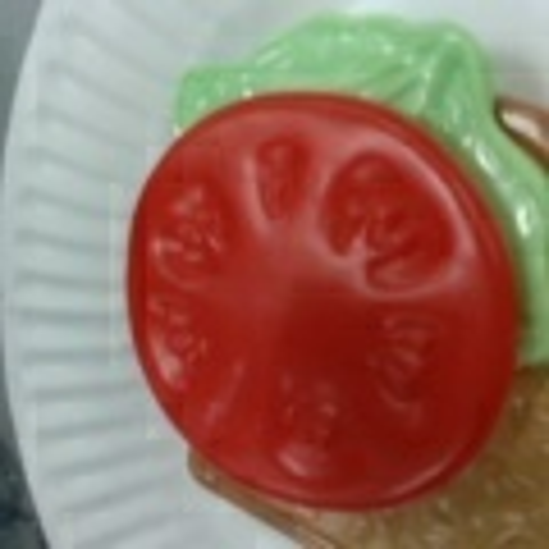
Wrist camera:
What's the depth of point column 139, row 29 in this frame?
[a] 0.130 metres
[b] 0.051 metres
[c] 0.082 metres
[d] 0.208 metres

a

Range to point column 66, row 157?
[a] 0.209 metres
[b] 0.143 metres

b

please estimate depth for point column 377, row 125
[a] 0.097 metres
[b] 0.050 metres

a

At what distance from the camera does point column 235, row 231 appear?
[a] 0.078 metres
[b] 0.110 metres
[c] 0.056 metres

b

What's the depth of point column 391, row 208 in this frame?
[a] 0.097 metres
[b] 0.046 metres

a

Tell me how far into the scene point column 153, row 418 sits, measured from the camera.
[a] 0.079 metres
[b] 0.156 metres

b

